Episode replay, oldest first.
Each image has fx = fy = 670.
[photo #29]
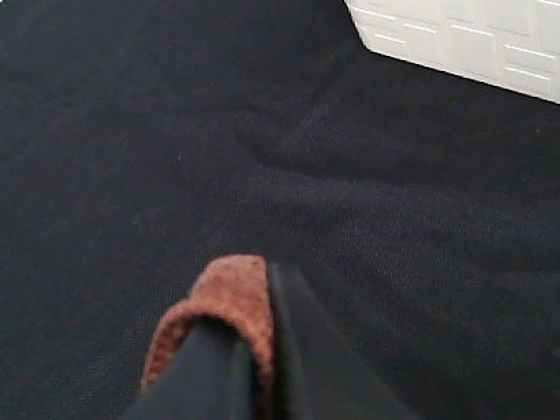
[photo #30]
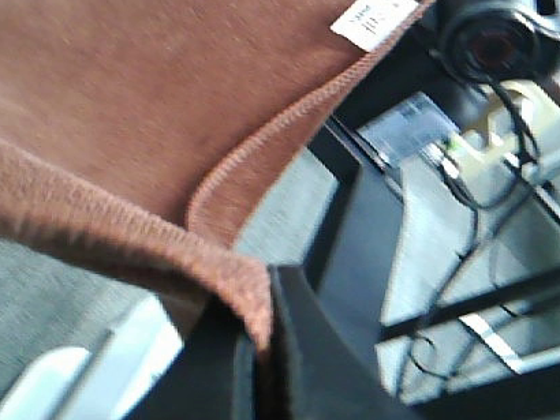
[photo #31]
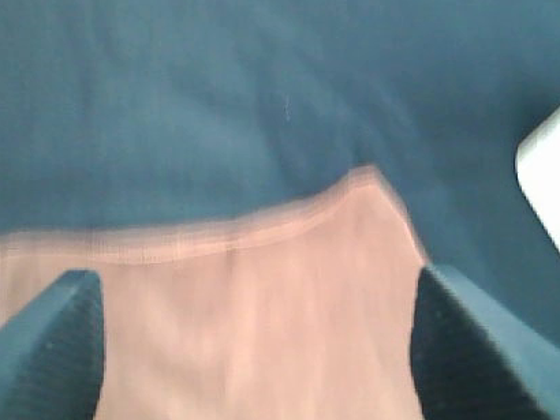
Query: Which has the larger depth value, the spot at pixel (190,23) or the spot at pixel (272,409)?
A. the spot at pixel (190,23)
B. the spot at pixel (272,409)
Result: A
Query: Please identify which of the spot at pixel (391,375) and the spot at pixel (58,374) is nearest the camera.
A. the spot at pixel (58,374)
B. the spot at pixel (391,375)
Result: A
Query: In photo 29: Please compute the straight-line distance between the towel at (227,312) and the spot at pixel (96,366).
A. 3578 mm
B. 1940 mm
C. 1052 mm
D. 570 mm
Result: D
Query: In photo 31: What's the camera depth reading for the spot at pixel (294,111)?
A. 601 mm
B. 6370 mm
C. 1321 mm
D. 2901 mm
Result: A
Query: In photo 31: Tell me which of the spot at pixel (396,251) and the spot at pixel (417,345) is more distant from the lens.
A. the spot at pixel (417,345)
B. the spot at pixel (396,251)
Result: B
